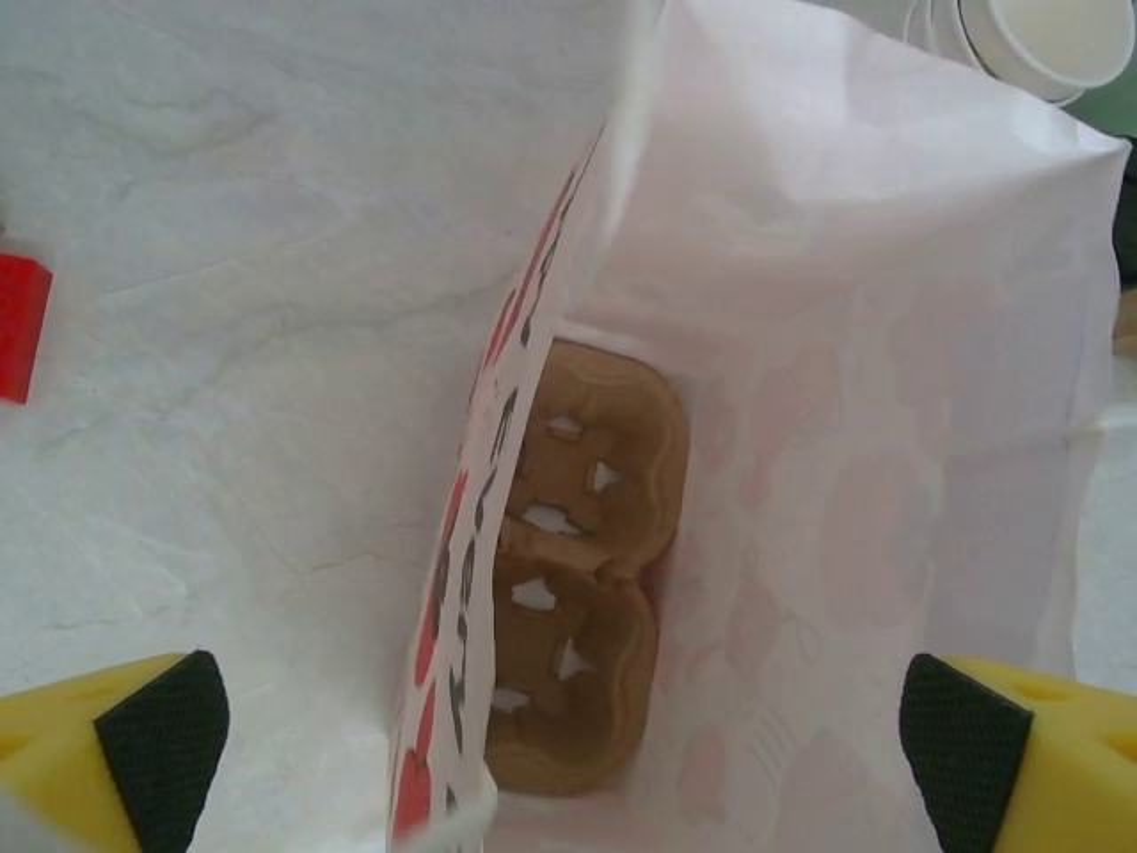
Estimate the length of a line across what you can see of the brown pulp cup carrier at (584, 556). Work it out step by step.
True span ≈ 21.2 cm
Edge pixels: (546, 794), (617, 354)
Apparent span = √((617 − 546)² + (794 − 354)²) = 446 px
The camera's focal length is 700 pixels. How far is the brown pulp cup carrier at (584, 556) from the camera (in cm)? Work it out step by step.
Distance from the camera = focal length × true span / apparent span = 700 × 21.2 / 446 = 33.3 cm
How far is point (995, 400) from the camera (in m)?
0.174
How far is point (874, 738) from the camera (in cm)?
19.1
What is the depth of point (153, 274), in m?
0.337
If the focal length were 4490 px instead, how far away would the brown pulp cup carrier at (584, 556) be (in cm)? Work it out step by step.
Distance from the camera = focal length × true span / apparent span = 4490 × 21.2 / 446 = 213.4 cm
